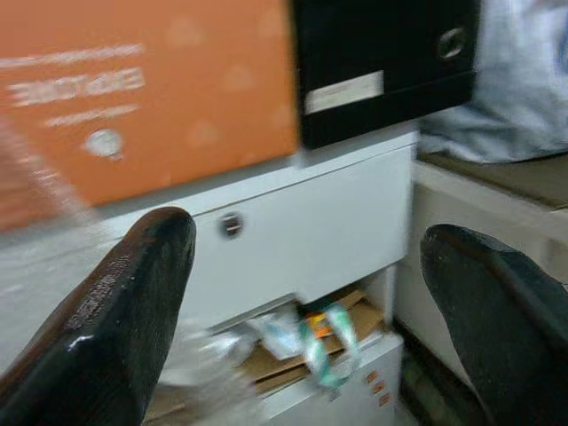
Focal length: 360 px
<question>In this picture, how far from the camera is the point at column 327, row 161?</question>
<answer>Approx. 33.7 cm</answer>
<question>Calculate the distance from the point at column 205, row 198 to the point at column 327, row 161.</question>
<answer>Approx. 11.7 cm</answer>
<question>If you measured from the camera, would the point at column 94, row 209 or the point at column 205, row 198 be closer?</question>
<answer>The point at column 94, row 209</answer>
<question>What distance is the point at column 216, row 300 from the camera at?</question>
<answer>Approx. 34.9 cm</answer>
